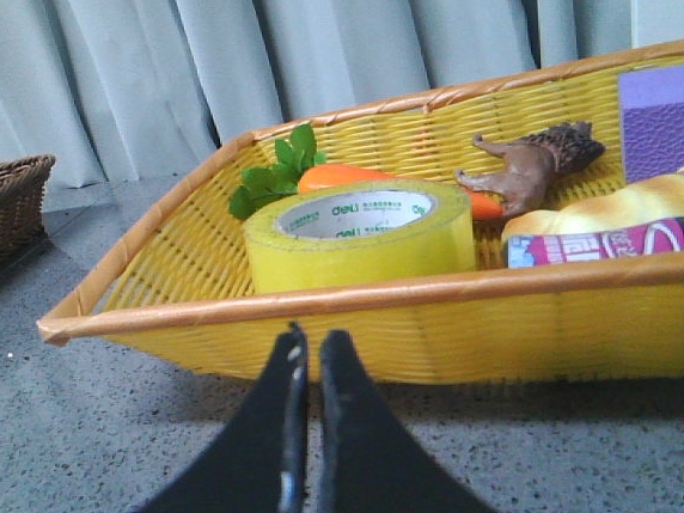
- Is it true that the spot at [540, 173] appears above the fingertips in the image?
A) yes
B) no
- A
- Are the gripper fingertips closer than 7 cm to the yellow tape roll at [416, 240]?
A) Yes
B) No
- B
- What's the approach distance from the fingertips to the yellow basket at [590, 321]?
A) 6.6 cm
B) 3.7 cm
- A
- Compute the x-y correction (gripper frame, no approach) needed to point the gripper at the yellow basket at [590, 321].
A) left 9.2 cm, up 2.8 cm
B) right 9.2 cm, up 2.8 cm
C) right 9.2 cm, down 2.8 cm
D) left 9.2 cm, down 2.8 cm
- C
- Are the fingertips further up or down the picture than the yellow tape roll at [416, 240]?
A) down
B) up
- A
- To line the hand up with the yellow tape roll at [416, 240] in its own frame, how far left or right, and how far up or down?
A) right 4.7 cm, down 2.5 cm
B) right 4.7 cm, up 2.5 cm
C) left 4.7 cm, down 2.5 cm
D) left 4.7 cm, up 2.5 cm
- A
